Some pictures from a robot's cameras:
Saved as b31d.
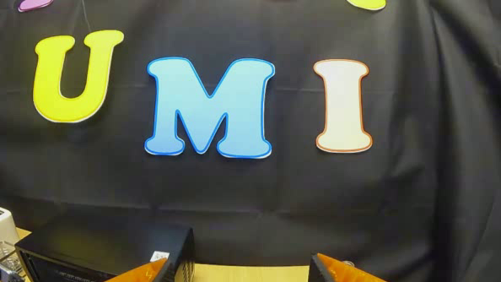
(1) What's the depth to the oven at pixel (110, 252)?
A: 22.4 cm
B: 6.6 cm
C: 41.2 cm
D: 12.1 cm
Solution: C
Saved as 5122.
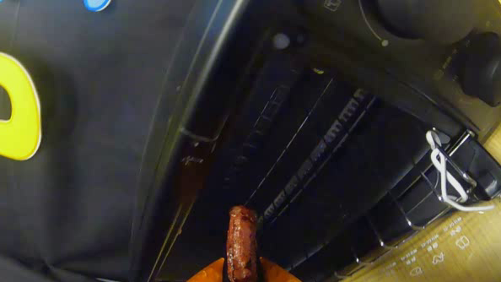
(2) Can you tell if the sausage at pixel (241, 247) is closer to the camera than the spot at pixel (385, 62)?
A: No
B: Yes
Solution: A
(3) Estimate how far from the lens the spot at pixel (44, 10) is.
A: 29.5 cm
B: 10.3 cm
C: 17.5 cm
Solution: A
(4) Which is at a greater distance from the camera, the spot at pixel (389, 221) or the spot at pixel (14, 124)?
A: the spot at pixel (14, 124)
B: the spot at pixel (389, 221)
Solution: A
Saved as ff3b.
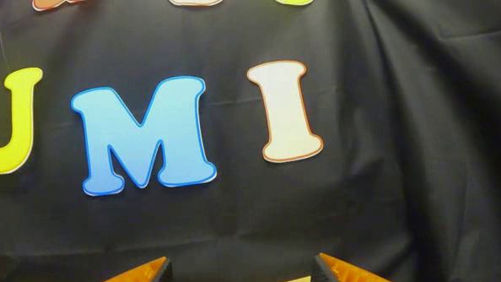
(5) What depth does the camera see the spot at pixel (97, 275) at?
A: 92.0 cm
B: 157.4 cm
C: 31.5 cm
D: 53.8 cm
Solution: D
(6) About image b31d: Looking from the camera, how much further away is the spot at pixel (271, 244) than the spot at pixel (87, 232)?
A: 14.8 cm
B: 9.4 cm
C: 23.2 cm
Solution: C
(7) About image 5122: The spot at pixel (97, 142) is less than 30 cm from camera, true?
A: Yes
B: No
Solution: B
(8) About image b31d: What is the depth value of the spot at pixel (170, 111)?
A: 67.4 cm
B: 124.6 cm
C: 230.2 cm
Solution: A
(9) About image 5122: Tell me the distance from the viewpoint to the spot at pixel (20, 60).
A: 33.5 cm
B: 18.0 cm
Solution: A
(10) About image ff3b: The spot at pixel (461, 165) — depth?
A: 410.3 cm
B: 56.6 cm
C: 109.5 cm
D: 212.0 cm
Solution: B
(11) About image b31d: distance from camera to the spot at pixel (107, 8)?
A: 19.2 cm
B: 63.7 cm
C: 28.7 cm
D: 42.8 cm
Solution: B
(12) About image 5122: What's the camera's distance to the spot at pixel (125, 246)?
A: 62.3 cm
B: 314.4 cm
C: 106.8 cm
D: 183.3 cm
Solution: A
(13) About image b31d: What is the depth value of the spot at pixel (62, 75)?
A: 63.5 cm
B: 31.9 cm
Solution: A
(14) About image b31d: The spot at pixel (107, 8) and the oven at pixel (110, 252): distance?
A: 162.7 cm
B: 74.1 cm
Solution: B
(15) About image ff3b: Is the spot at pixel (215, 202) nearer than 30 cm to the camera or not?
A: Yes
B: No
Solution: B
